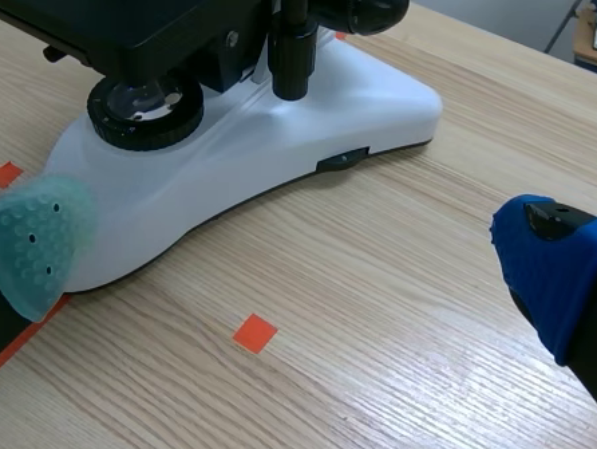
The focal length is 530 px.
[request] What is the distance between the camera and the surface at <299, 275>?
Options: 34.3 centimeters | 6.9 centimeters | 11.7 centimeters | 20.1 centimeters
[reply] 34.3 centimeters
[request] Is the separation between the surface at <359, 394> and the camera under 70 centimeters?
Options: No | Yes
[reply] Yes
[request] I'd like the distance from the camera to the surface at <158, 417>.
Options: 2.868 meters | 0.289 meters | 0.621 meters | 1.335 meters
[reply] 0.289 meters
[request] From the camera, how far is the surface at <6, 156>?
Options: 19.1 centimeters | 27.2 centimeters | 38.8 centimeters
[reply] 38.8 centimeters
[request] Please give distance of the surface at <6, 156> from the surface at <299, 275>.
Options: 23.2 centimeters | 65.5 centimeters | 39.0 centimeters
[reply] 23.2 centimeters
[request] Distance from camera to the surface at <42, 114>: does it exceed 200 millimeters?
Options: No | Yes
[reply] Yes
